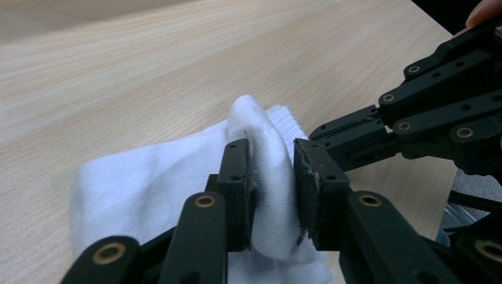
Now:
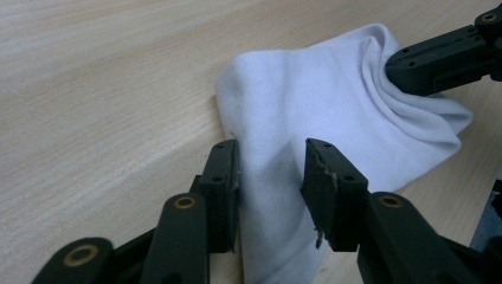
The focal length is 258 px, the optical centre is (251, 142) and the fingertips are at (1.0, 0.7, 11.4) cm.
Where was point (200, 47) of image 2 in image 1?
[68, 144]
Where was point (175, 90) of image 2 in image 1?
[21, 206]
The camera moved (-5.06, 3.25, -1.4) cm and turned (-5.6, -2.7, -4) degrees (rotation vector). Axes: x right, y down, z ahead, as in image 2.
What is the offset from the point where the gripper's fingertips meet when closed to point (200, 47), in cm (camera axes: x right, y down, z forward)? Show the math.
In image 1: (68, 144)
Lens distortion: small
Corrected for the turn = (68, 144) rotated by (5.6, 2.7, 4) degrees = (86, 107)
Disparity in x = 86 - 200 = -114 px
Pixels from centre = 86 - 251 = -165 px
Depth = (focal length * move right - pixels from centre * move ahead) / disparity = (258 * (-5.06) - (-165) * (-1.4)) / (-114) = (-1305.48 - 231) / (-114) = -1536.48 / (-114) = 13.5 cm
Right of the camera = (x - centre x) * depth / focal length = (200 - 251) * 13.5 / 258 = -2.7 cm
Down from the camera = (y - centre y) * depth / focal length = (47 - 142) * 13.5 / 258 = -5.0 cm
From the fingertips = (right, down, depth) - fingertips = (-2.7, -5.0, 13.5) - (1.0, 0.7, 11.4) = (-3.7, -5.7, 2.1) cm
If I closed now, would that point be between the fingertips? no
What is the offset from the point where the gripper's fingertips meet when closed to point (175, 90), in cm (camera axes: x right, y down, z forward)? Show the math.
In image 1: (21, 206)
Lens distortion: small
Corrected for the turn = (21, 206) rotated by (5.6, 2.7, 4) degrees = (43, 163)
Disparity in x = 43 - 175 = -132 px
Pixels from centre = 43 - 251 = -208 px
Depth = (focal length * move right - pixels from centre * move ahead) / disparity = (258 * (-5.06) - (-208) * (-1.4)) / (-132) = (-1305.48 - 291.2) / (-132) = -1596.68 / (-132) = 12.1 cm
Right of the camera = (x - centre x) * depth / focal length = (175 - 251) * 12.1 / 258 = -3.6 cm
Down from the camera = (y - centre y) * depth / focal length = (90 - 142) * 12.1 / 258 = -2.4 cm
From the fingertips = (right, down, depth) - fingertips = (-3.6, -2.4, 12.1) - (1.0, 0.7, 11.4) = (-4.6, -3.1, 0.7) cm
If I closed now, would that point be between the fingertips? no
